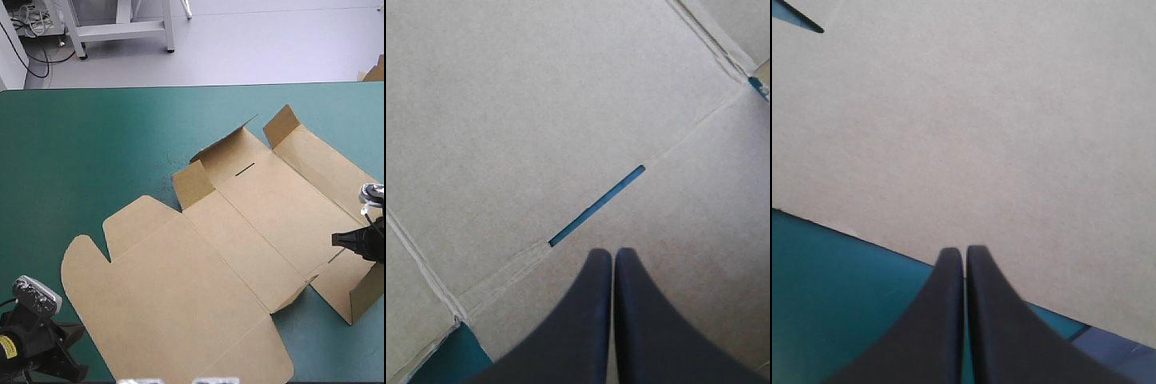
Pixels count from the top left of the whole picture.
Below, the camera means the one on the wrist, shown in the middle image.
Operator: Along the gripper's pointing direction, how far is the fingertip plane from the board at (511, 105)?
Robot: about 9.4 centimetres
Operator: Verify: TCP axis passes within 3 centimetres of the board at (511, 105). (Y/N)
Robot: N
